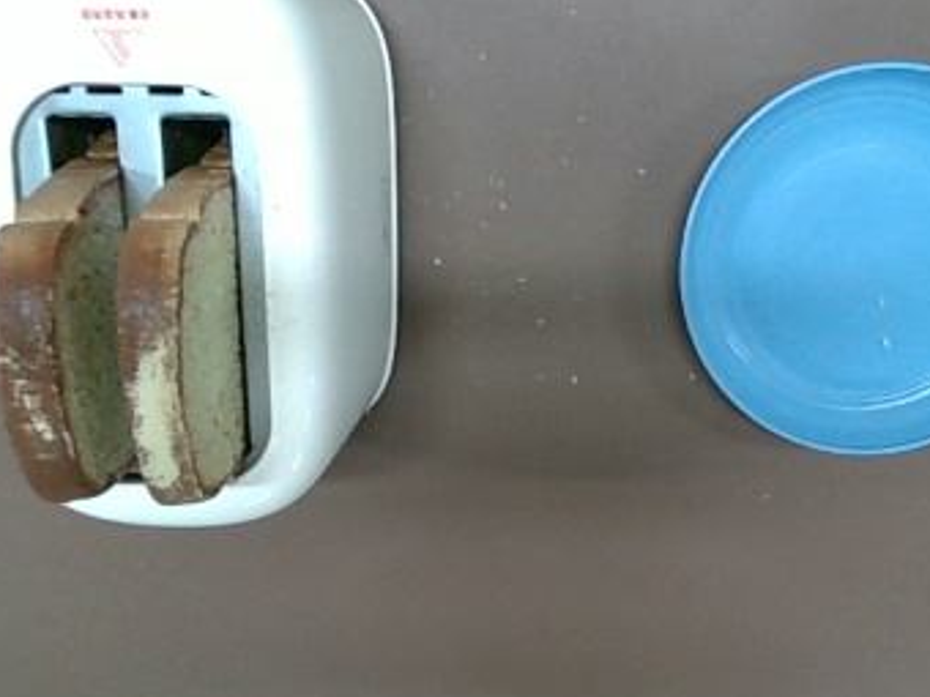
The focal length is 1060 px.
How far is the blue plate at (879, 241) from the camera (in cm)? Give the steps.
True size ≈ 19.9 cm
Opposite edges: (879, 64), (879, 452)
Apparent size = 452 − 64 = 388 px
Depth = focal length × true size ÷ apparent size = 1060 × 19.9 ÷ 388 = 54.4 cm
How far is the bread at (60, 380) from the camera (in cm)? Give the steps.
True size ≈ 11.1 cm
Opposite edges: (53, 175), (65, 500)
Apparent size = √((65 − 53)² + (500 − 175)²) = 325 px
Depth = focal length × true size ÷ apparent size = 1060 × 11.1 ÷ 325 = 36.2 cm
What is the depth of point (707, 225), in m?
0.533
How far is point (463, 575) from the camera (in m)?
0.601
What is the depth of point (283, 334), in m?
0.397
